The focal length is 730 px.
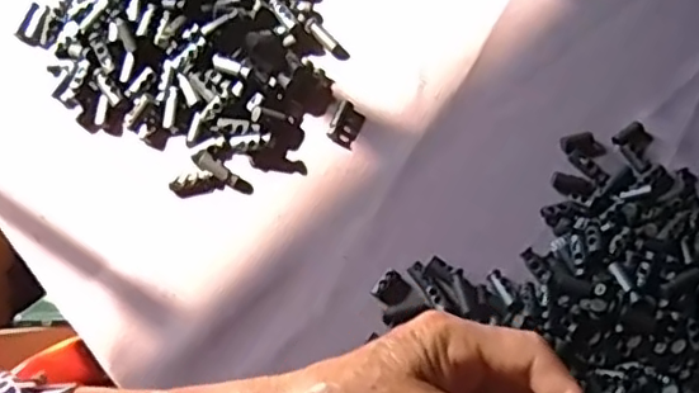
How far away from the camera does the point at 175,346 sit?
39.6cm

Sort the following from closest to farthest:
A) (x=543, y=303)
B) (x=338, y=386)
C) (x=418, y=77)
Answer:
1. (x=338, y=386)
2. (x=543, y=303)
3. (x=418, y=77)

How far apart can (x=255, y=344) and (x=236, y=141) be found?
4.50 inches

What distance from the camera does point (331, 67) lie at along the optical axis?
445mm

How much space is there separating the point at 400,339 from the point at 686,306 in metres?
0.176

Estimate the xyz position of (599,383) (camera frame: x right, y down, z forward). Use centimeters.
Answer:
(13.1, 9.8, 38.6)

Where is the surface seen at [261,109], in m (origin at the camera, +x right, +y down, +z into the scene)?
(-0.051, -0.050, 0.422)

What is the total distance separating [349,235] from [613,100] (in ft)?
0.586

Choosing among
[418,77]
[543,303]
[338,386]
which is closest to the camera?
[338,386]

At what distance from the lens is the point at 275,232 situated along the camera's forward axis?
16.45 inches

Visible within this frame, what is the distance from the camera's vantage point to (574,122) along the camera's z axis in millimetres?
434

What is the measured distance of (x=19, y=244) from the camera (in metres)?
0.411

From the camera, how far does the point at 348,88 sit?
44.3 centimetres

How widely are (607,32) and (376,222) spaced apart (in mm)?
189

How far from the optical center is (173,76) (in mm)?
425

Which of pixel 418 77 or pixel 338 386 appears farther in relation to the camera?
pixel 418 77

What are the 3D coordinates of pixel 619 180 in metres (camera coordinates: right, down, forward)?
(0.156, -0.009, 0.423)

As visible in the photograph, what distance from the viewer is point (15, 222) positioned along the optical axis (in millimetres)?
412

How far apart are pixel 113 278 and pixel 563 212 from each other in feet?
0.842

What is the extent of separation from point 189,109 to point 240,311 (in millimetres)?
120

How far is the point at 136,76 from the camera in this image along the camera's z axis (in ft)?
1.408

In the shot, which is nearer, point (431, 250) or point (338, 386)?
point (338, 386)
